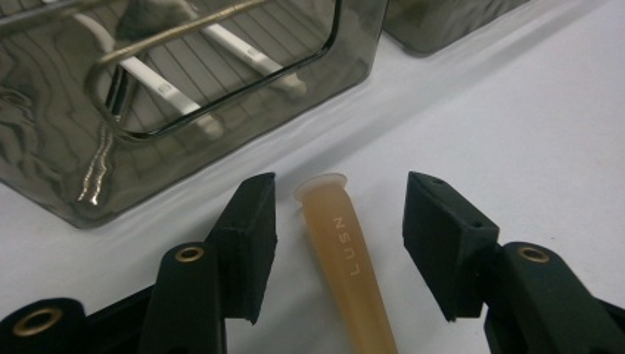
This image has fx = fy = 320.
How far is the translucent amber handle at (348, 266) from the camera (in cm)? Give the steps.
Real size: about 1.5 cm
Endpoints: (324, 274), (371, 260)
Apparent size = sqrt((371 - 324)^2 + (274 - 260)^2) = 49 px
Distance = focal length * real size / apparent size = 320 * 1.5 / 49 = 9.8 cm
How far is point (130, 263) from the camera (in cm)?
11.9
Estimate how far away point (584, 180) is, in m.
0.143
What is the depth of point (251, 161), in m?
0.142
